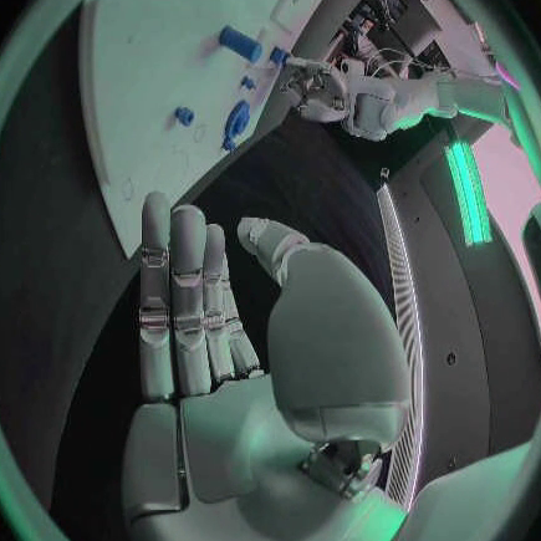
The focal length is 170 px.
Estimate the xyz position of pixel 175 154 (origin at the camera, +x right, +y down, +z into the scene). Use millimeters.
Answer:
(-115, -115, 169)

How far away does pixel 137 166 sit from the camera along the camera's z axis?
11.7 centimetres

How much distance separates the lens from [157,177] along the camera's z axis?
0.16 metres

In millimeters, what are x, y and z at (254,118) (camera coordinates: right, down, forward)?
(-38, -307, 359)

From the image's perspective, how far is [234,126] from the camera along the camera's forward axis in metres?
0.26

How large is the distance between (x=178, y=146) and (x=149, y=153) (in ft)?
0.16

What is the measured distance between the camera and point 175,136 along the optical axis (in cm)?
14.6

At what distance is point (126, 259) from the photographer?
0.19 meters

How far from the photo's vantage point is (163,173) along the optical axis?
167 mm

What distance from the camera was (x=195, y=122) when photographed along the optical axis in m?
0.16

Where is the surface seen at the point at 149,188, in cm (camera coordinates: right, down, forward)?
(-13.9, -7.8, 15.7)

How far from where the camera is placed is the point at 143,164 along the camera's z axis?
0.410 ft

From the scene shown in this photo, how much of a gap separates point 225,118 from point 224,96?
0.05 metres

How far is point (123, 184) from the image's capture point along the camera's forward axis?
0.366 feet
